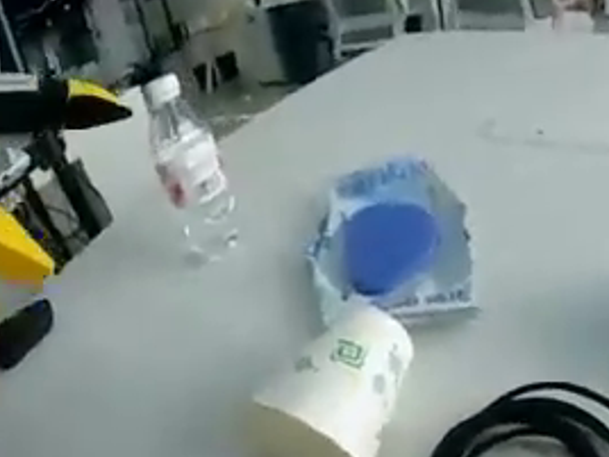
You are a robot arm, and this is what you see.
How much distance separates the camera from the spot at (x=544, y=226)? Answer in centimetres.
I'd estimate 34.8 centimetres.
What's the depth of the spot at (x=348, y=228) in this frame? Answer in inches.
16.3 inches or so.
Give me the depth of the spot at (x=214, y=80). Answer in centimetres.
Its depth is about 512.9 centimetres.
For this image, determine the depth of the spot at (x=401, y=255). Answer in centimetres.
The spot at (x=401, y=255) sits about 35.2 centimetres away.
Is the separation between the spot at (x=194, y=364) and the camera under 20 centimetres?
Nope
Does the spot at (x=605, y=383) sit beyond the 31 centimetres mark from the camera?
Nope
